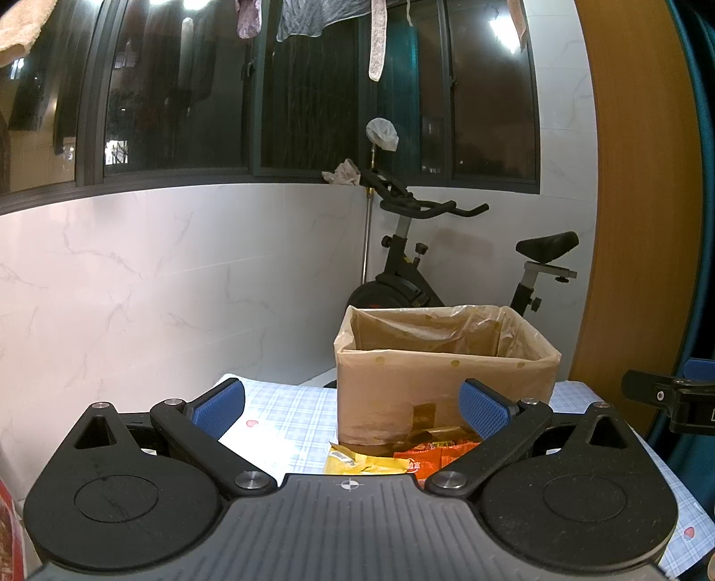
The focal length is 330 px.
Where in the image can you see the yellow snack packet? 358,463
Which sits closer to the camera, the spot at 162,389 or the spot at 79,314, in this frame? the spot at 79,314
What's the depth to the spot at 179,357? about 44.6 inches
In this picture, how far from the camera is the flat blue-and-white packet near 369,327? This photo doesn't show any flat blue-and-white packet.
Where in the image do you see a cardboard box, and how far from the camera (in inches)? 443,380, 15.0 inches
